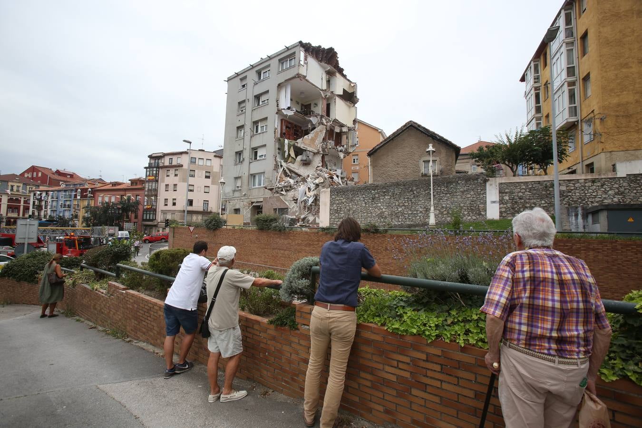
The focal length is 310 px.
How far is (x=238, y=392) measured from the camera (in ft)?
11.8

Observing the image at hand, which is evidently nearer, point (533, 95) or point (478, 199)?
point (478, 199)

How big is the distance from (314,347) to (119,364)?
12.2 ft

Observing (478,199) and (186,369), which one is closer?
(186,369)

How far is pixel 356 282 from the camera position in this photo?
289cm

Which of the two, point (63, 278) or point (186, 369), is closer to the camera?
point (186, 369)

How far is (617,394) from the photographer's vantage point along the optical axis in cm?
193

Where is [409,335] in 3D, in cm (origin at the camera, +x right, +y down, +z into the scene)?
(80, 110, 275)

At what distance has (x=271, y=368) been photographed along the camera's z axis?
3.72m

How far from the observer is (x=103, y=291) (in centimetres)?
721

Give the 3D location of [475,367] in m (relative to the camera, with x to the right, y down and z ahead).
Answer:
(1.22, 1.21, 2.41)

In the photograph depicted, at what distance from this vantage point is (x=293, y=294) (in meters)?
3.65

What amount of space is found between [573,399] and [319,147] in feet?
109

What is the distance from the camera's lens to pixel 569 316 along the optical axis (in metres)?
1.84

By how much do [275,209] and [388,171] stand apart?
11.2 metres

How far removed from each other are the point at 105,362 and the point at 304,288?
3849mm

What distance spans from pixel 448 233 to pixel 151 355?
9.59m

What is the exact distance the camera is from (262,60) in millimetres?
35281

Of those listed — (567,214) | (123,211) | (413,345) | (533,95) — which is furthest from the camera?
(123,211)

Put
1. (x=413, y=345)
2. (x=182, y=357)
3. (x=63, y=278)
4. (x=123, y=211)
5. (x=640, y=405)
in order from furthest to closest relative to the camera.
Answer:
1. (x=123, y=211)
2. (x=63, y=278)
3. (x=182, y=357)
4. (x=413, y=345)
5. (x=640, y=405)

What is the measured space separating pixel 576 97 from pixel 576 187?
1367cm

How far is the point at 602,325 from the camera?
1849 mm

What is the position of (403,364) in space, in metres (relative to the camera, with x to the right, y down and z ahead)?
(0.75, 1.35, 2.76)
